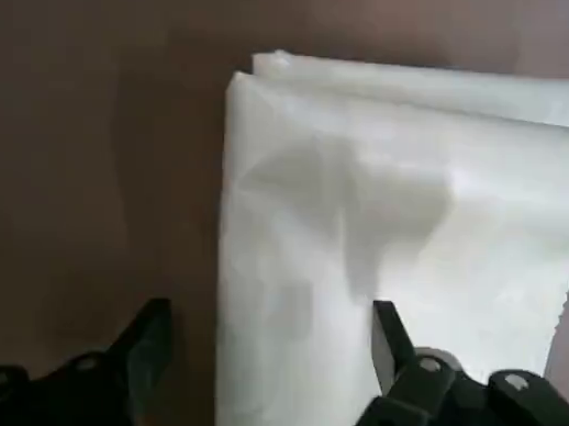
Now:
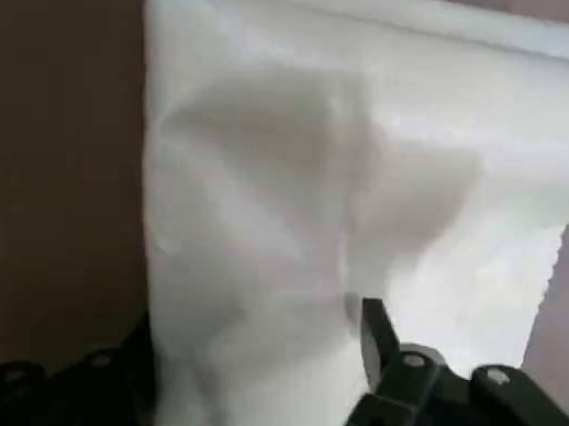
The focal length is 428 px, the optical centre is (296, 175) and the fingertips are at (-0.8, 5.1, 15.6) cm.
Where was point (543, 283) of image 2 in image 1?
[558, 307]
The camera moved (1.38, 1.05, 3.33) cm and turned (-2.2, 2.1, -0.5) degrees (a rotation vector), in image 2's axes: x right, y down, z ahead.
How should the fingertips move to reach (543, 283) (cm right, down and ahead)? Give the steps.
In image 1: (558, 307)
Lens distortion: small, but there's too little parallax to triangulate reliably
Estimated depth ≈ 19.1 cm
Right of the camera ≈ 11.2 cm
Down from the camera ≈ 4.9 cm
From the fingertips = (right, down, depth) - fingertips = (11.2, 4.9, 19.1) - (-0.8, 5.1, 15.6) = (12.0, -0.2, 3.5) cm
Would the fingertips close on that exact spot? no
